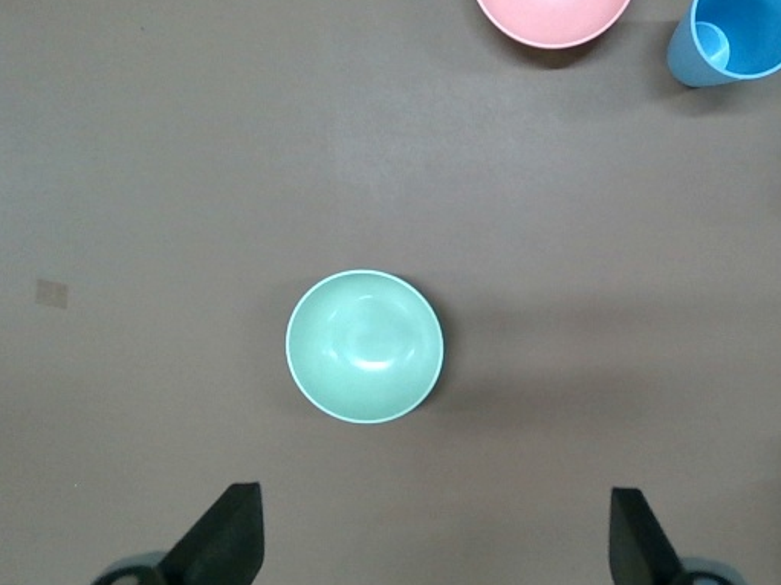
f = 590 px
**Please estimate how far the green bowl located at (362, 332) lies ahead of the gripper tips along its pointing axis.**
38.6 centimeters

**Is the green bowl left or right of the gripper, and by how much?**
left 9.5 centimeters

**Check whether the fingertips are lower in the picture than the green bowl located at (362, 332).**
yes

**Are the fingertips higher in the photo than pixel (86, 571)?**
yes

